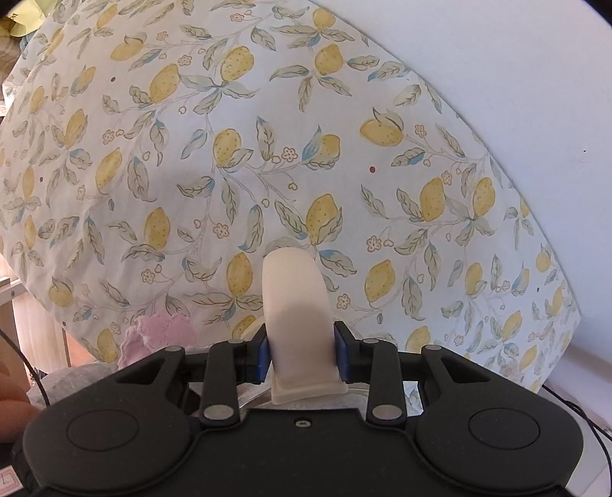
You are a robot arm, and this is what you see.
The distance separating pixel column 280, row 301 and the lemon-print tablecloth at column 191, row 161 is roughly 19.0 cm.
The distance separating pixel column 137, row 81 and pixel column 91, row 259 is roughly 19.9 cm.
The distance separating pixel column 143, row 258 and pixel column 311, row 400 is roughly 22.3 cm.
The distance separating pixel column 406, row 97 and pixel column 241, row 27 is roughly 19.4 cm.
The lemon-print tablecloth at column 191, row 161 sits 24.0 cm from the camera.
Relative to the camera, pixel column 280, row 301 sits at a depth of 12.1 cm.
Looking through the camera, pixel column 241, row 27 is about 22.1 cm away.
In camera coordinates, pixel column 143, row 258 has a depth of 25.4 cm.
